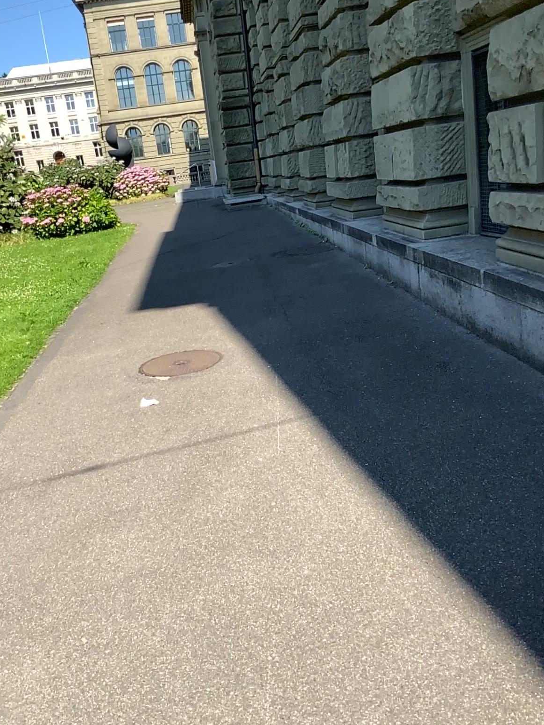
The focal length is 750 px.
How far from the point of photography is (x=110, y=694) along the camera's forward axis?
2.24 meters

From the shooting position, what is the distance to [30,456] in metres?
4.19

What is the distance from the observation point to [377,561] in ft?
9.01

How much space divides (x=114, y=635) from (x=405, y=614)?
3.19 ft

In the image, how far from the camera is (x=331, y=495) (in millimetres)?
3311

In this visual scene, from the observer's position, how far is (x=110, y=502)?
3511 millimetres

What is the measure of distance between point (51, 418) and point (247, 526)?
2.12 metres

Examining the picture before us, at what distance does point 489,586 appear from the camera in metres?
2.49

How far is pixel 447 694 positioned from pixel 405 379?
8.71ft

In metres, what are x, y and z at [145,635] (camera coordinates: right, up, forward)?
(-0.42, -0.92, 2.50)

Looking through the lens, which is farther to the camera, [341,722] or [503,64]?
[503,64]

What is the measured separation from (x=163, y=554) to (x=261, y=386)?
1980mm

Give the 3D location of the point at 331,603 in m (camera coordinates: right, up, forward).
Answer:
(0.20, -0.81, 2.54)

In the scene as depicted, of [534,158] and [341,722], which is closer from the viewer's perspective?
[341,722]

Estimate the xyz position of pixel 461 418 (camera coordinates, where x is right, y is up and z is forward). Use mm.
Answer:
(974, -288, 3901)

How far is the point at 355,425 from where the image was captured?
402cm

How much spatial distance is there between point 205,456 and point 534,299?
7.17 feet

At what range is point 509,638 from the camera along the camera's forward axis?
2.23 m

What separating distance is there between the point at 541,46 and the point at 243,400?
259 cm

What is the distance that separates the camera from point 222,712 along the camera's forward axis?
2112mm
